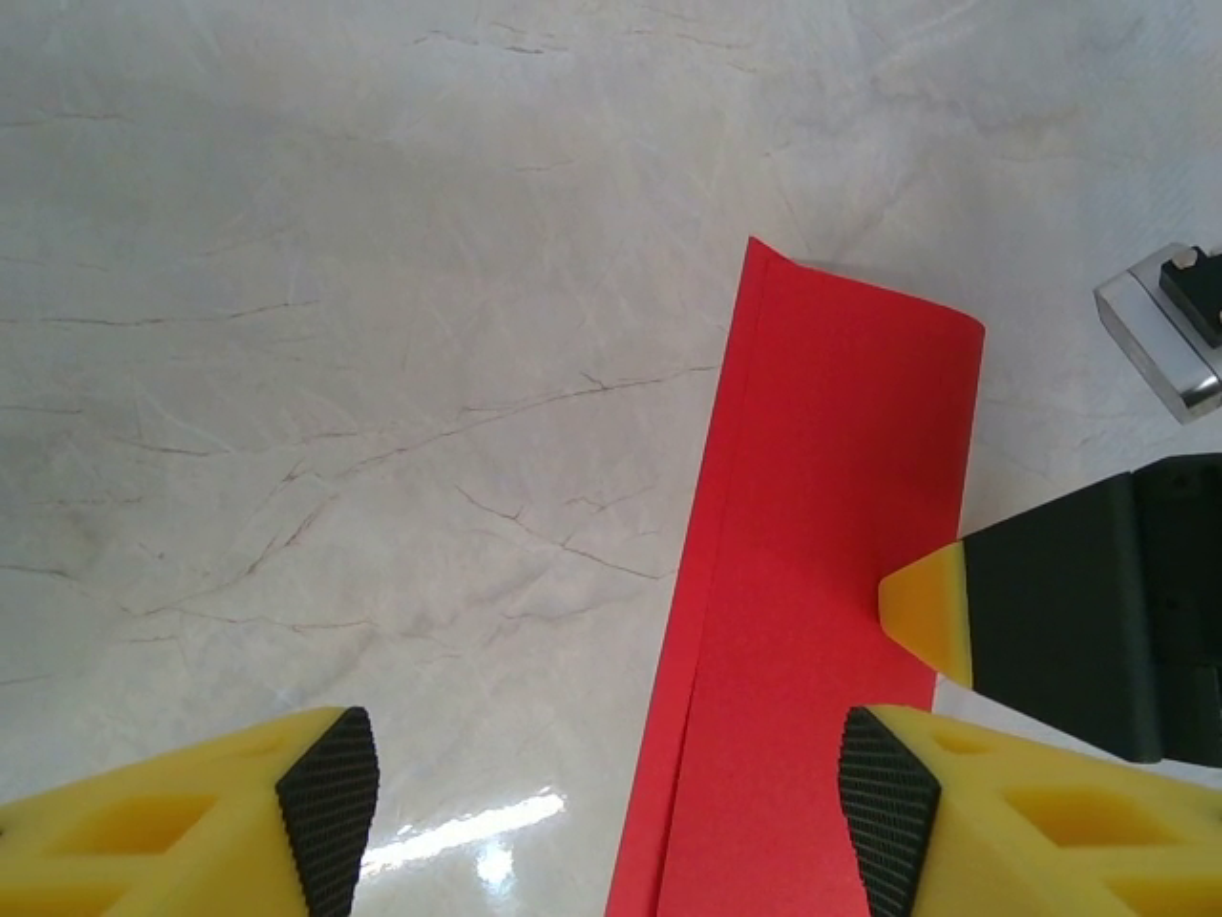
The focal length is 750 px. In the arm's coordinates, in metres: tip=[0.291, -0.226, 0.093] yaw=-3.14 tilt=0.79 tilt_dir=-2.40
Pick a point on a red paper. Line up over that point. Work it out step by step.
Red paper: at (833, 469)
Going straight down, the gripper lands at: (383, 647)
Offset right in the picture ≈ 0.140 m
Offset up in the picture ≈ 0.039 m
Picture right, in the arm's axes = (cos(yaw), sin(yaw)) = (cos(-3.14), sin(-3.14)) = (-1.000, -0.002)
Picture up, in the arm's axes = (-sin(yaw), cos(yaw)) = (0.002, -1.000)
Move = offset right × picture right + offset up × picture up = 0.140 × (-1.000, -0.002) + 0.039 × (0.002, -1.000) = (-0.140, -0.039) m
Goal = tip + move = (0.291, -0.226) + (-0.140, -0.039) = (0.151, -0.265) m
Length of the move = √((-0.140)² + (-0.039)²) = 0.145 m
Already lined up (within 0.02 m)? 0.145 ≥ 0.02, so no
